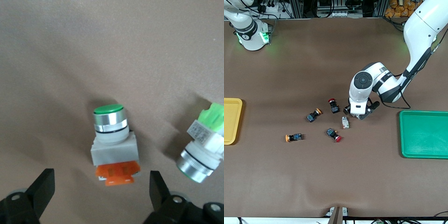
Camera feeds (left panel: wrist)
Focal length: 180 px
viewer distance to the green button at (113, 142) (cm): 14.2
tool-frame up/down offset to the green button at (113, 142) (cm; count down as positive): -4.2
